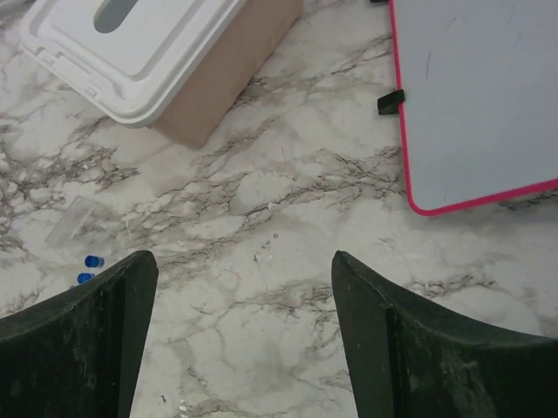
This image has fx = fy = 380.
Is the surface at (168, 86) or the surface at (375, 151) the nearer one?
Answer:
the surface at (168, 86)
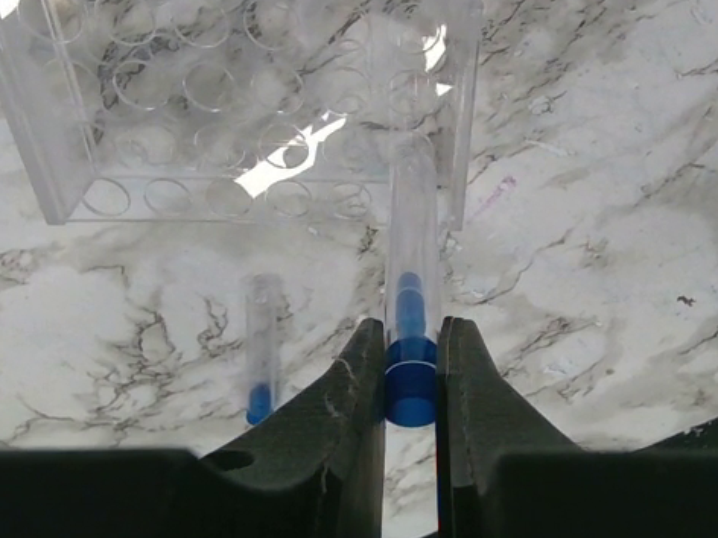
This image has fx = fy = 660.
Is the surface at (697, 145) or the surface at (215, 363) the nearer one?
Answer:
the surface at (697, 145)
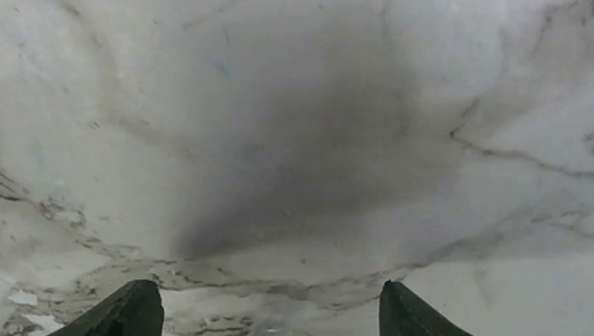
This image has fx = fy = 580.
Is the surface at (266, 299) or the surface at (53, 23) the nearer one?
Answer:
the surface at (53, 23)
